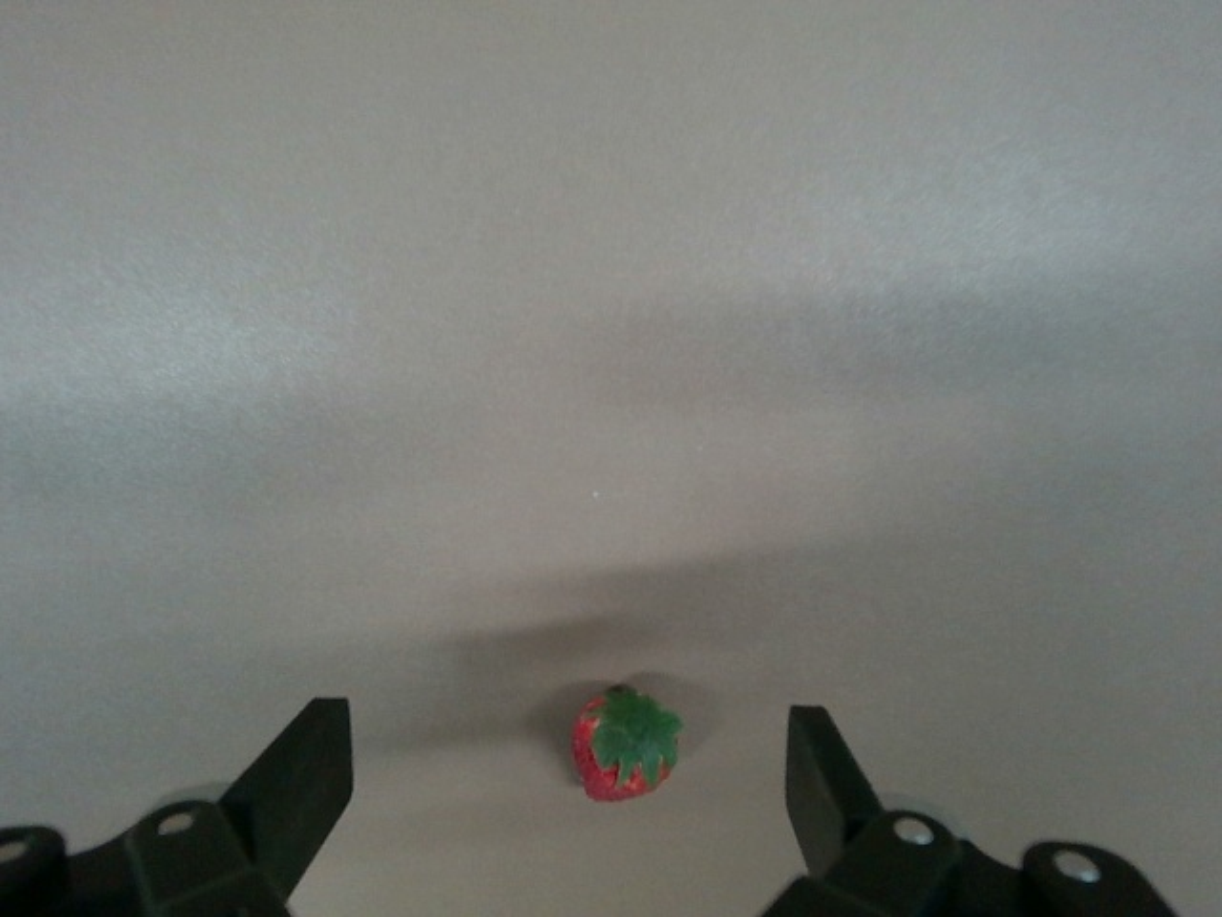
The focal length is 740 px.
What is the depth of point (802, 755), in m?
0.136
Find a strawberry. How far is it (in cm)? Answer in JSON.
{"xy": [625, 740], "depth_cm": 21.4}
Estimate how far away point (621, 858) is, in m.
0.242
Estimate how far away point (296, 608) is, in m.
0.222
